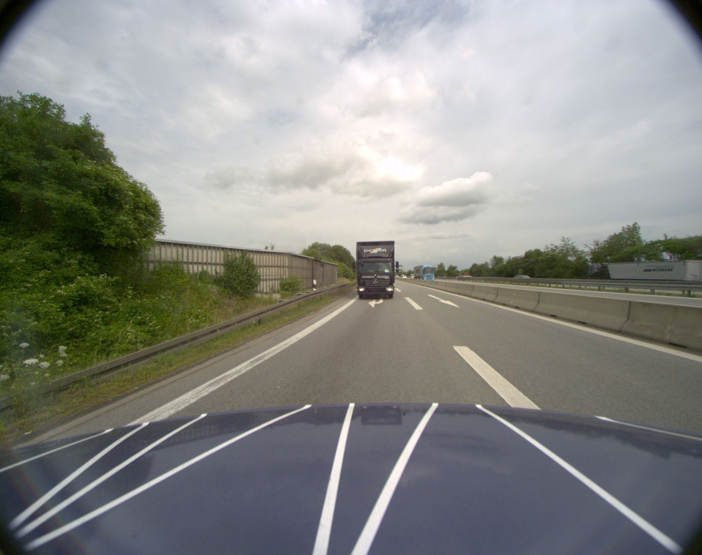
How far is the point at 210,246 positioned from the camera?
37.7ft

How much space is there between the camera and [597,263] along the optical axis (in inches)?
2126

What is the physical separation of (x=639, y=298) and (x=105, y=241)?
84.6 ft

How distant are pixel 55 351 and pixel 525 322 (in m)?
13.0

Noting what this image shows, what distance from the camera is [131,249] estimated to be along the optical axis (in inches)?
265

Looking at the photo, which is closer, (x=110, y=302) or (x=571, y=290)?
(x=110, y=302)

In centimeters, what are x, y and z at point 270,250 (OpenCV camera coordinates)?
(-502, -180, 1512)

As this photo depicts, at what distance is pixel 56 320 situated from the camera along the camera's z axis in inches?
217

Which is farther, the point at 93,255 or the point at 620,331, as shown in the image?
the point at 93,255

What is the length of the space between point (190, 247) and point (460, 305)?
13.3 metres

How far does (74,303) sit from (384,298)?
47.0 ft

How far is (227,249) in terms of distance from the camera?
1212 centimetres

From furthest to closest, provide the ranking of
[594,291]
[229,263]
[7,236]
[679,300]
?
1. [594,291]
2. [679,300]
3. [229,263]
4. [7,236]

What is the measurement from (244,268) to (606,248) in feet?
227

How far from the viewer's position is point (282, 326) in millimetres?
8014

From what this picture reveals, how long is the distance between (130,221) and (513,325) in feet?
38.3

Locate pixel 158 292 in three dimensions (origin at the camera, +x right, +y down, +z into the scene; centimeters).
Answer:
(-721, 45, 916)

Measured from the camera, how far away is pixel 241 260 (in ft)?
41.1

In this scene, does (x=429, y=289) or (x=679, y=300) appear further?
(x=429, y=289)

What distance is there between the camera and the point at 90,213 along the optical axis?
5827 millimetres

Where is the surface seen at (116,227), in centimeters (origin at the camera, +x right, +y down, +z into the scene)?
(-587, -132, 614)

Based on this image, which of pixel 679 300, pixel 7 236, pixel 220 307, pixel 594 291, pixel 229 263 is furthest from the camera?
pixel 594 291

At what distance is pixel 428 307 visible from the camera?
1201 cm
